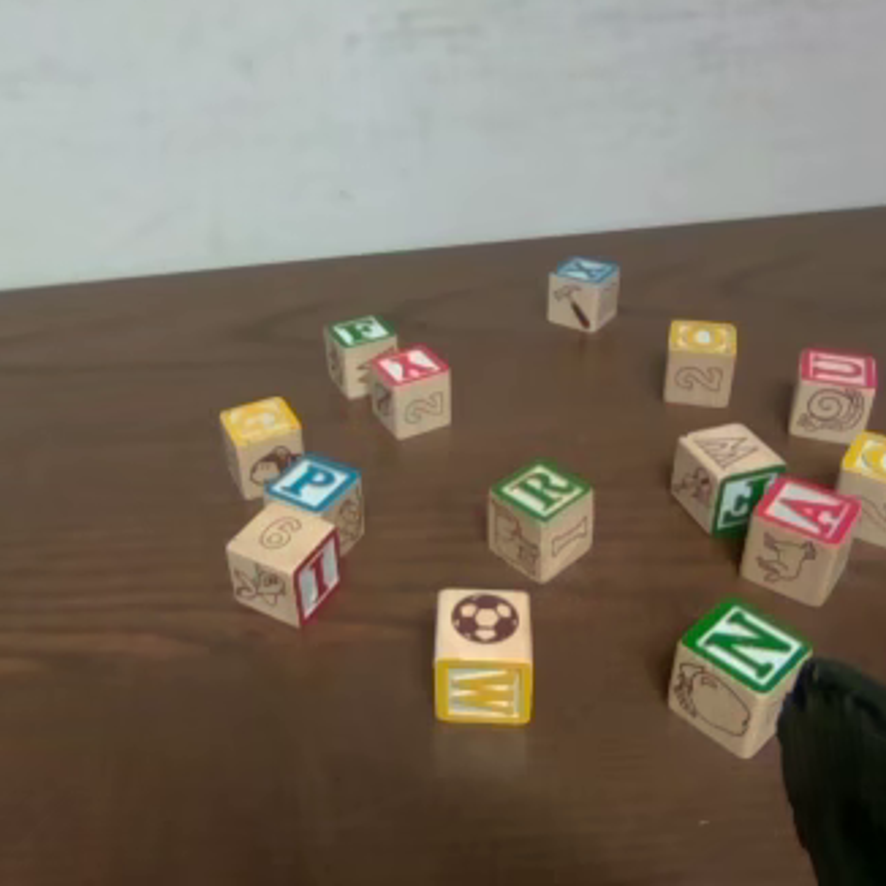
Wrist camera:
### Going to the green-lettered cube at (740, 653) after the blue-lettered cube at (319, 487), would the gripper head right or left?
right

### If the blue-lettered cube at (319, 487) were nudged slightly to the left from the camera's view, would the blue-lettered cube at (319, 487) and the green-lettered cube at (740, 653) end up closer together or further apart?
further apart

